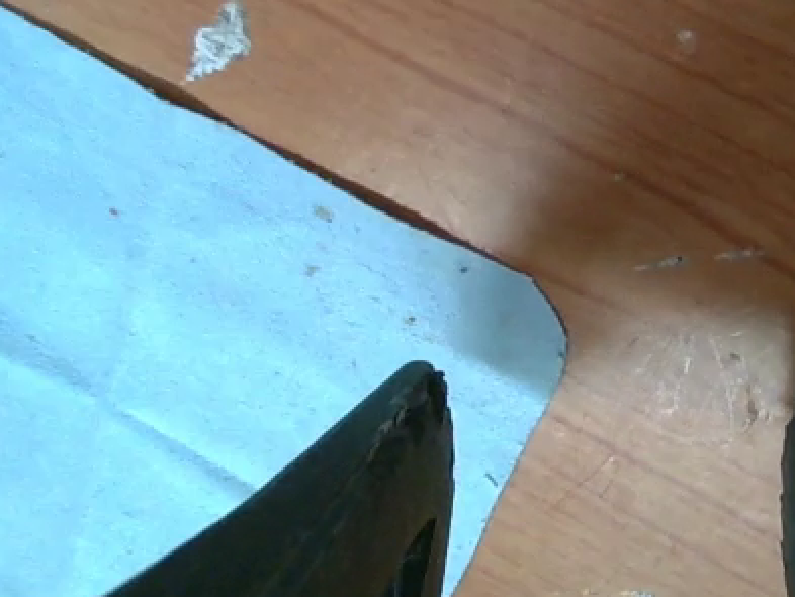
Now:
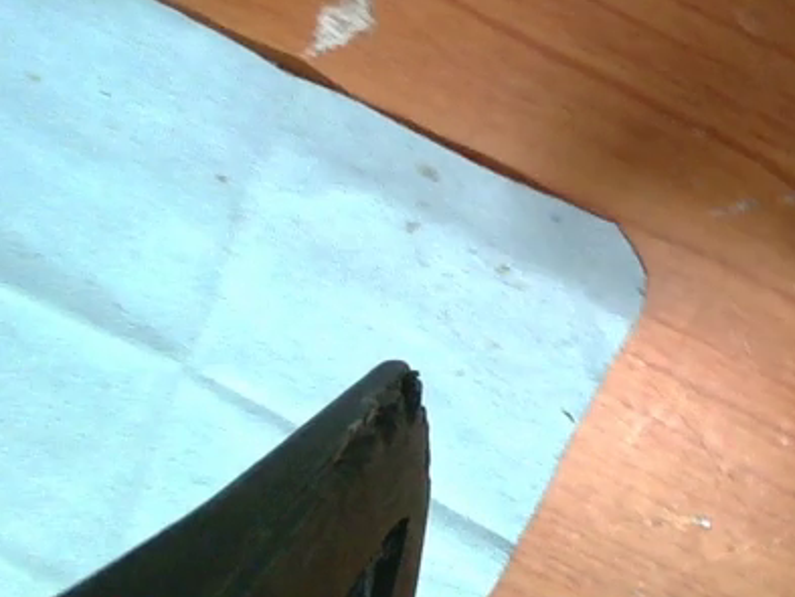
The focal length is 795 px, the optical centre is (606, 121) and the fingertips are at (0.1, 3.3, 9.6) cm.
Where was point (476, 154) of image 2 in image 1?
[372, 195]
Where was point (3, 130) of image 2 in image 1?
out of view
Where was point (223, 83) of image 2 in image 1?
[104, 111]
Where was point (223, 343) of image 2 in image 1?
[137, 379]
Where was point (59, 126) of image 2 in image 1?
out of view
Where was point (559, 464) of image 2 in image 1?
[487, 527]
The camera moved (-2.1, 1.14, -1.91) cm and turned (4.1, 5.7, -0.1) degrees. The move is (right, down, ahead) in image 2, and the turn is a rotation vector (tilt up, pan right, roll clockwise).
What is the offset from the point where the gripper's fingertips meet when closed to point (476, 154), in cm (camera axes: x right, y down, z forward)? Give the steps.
Same point in image 1: (372, 195)
Lens distortion: small
Without the rotation = (372, 195) rotated by (-4.1, -5.7, 0.1) degrees = (280, 256)
Parallax in x = 280 - 476 = -196 px
Pixels from centre = 280 - 606 = -326 px
Depth = (focal length * move right - pixels from centre * move ahead) / parallax = (795 * (-2.1) - (-326) * (-1.91)) / (-196) = (-1669.5 - 622.66) / (-196) = -2292.16 / (-196) = 11.7 cm
Right of the camera = (x - centre x) * depth / focal length = (476 - 606) * 11.7 / 795 = -1.9 cm
Down from the camera = (y - centre y) * depth / focal length = (154 - 121) * 11.7 / 795 = 0.5 cm
Offset = (right, down, depth) - fingertips = (-1.9, 0.5, 11.7) - (0.1, 3.3, 9.6) = (-2.0, -2.8, 2.1) cm
Between the fingers? no
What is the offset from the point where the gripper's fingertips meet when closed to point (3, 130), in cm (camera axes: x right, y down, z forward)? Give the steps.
Same point in image 1: out of view, so can't triangulate
Depth: about 12.5 cm
Right of the camera = (x - centre x) * depth / focal length = (3 - 606) * 12.5 / 795 = -9.5 cm
Down from the camera = (y - centre y) * depth / focal length = (130 - 121) * 12.5 / 795 = 0.1 cm
Offset = (right, down, depth) - fingertips = (-9.5, 0.1, 12.5) - (0.1, 3.3, 9.6) = (-9.6, -3.2, 2.9) cm
Between the fingers? no
